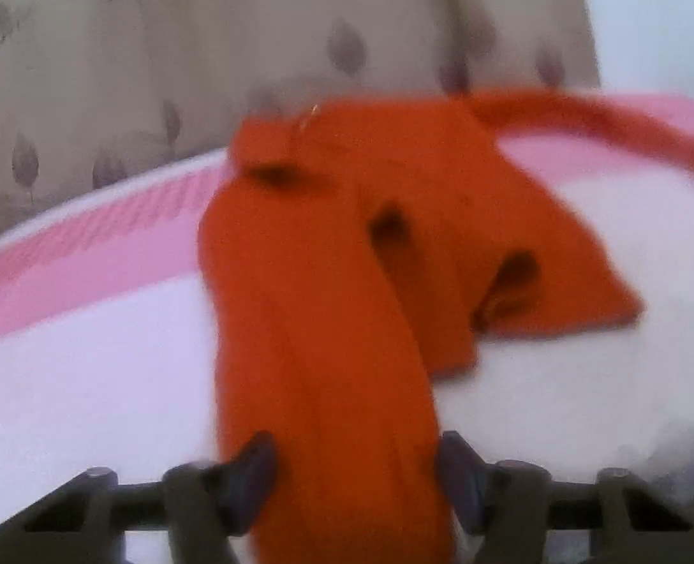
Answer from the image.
Input: What is the direct line distance between the spot at (650, 93) and the spot at (439, 59)? I need it in meters. A rough figure will do. Just the number.
Output: 0.37
Input: Please tell me the depth of the spot at (650, 93) as seen from the camera. I need it in meters. A rough figure will do. Just the number.
Output: 0.63
Input: Estimate the distance that separates the spot at (191, 46) and the spot at (208, 123). I need it in meters. A rough figure will do. Just the number.
Output: 0.12
Input: Estimate how far the spot at (51, 160) lies from the spot at (6, 150) in the physical scene. I need it in meters. A rough figure will do. Just the number.
Output: 0.10
Input: Estimate the distance from the camera to the spot at (208, 123). I need it in meters. A rough figure will do. Just the number.
Output: 0.65
